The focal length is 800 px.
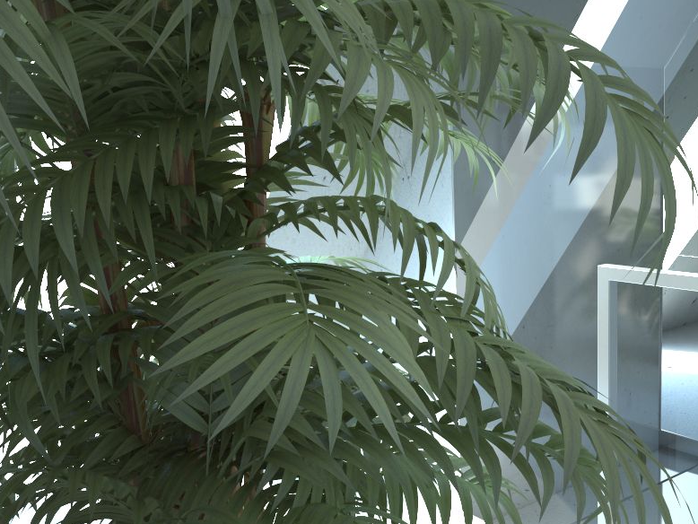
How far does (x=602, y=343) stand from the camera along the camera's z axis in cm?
171

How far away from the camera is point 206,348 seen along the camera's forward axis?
0.45m

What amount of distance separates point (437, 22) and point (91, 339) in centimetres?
45

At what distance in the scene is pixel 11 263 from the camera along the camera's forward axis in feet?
1.96

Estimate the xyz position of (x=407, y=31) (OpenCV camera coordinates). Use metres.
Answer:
(0.04, -0.17, 0.60)

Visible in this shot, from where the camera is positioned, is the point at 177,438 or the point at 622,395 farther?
the point at 622,395

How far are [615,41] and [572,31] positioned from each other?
0.40ft

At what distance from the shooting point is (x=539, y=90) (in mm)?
948

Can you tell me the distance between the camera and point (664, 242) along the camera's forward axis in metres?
0.54

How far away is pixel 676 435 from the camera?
1.73m

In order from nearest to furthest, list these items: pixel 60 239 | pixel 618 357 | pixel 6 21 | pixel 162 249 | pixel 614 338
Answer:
pixel 6 21 → pixel 60 239 → pixel 162 249 → pixel 614 338 → pixel 618 357

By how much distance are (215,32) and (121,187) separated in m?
0.26

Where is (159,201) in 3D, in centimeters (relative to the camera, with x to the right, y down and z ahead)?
(-17, -5, 70)

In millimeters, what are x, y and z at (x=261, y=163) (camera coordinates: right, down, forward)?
(-92, -103, 835)

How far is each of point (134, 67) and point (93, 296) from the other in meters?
0.35

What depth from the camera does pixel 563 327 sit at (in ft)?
6.41

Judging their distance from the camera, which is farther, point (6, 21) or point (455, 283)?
point (455, 283)

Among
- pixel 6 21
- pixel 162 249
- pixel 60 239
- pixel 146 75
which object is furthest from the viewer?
pixel 162 249

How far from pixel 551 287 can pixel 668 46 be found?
2.07 ft

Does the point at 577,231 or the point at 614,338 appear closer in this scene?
the point at 614,338

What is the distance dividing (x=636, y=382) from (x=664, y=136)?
53.8 inches

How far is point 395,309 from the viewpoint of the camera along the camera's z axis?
534mm

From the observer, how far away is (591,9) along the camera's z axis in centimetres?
178
